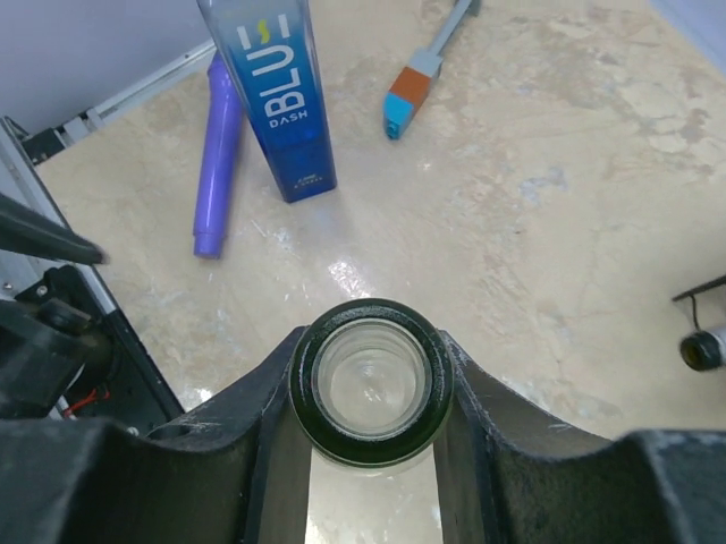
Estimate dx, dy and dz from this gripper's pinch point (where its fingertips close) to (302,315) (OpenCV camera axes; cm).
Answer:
(-6.4, 1.6, 35.3)

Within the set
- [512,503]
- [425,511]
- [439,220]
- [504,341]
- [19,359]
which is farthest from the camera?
[439,220]

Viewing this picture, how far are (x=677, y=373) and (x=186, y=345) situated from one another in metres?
0.49

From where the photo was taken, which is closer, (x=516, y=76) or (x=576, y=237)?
(x=576, y=237)

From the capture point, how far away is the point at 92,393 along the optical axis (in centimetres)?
47.3

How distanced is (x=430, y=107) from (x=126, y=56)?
13.85 inches

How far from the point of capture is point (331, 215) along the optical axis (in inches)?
20.81

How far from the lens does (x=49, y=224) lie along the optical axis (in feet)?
0.59

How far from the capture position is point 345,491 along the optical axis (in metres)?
0.46

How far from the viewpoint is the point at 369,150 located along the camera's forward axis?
0.55 m

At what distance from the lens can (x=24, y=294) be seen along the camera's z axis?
500mm

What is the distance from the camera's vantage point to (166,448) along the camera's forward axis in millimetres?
41

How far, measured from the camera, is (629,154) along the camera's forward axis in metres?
0.54

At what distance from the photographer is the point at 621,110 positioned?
0.55m

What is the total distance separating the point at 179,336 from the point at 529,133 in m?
0.43

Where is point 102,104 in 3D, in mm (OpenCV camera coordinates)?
(-308, -198, 591)

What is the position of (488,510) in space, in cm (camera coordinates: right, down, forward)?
(2.1, 4.0, 8.1)

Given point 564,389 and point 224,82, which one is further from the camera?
point 224,82

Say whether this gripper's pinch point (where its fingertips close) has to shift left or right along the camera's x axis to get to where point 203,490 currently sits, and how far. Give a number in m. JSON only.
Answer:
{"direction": "left", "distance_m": 0.018}

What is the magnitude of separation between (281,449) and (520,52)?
0.61 metres

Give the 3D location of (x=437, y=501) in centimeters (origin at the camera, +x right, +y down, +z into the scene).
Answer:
(6.9, 21.4, 45.3)

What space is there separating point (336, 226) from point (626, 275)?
30.8 cm

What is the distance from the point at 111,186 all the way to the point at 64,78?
0.14m

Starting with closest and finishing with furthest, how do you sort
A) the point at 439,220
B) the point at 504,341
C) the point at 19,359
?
the point at 19,359 → the point at 504,341 → the point at 439,220

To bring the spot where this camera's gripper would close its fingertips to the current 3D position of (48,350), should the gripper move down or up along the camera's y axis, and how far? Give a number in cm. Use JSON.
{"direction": "down", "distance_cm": 2.9}

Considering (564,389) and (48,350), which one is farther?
(564,389)

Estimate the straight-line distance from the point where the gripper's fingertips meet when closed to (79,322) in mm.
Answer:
329
